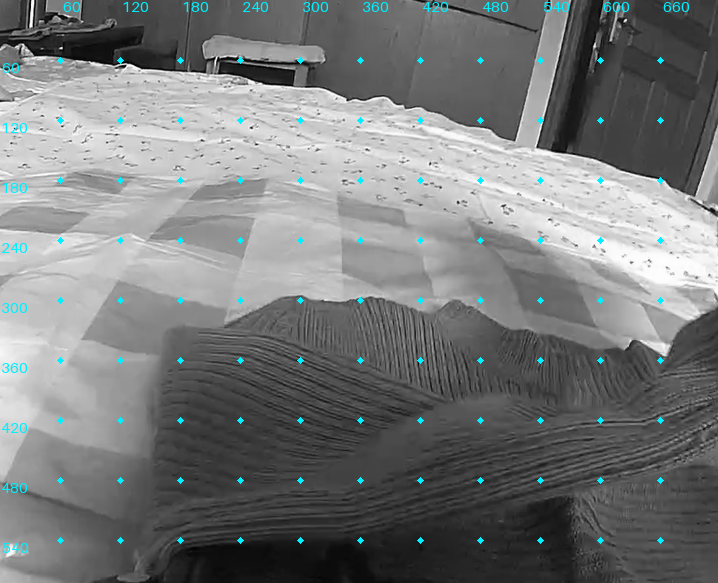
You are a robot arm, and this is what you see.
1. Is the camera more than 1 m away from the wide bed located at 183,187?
nope
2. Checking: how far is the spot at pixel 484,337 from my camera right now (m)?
about 0.294 m
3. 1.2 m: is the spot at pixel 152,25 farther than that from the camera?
yep
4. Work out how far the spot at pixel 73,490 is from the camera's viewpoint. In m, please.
about 0.164 m
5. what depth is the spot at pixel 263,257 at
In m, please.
about 0.346 m
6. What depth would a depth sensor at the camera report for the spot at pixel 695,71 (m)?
about 2.508 m
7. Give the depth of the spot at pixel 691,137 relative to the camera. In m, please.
about 2.683 m
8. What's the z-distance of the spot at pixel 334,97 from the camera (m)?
about 1.106 m
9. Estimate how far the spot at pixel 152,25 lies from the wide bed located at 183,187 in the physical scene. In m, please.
about 1.928 m
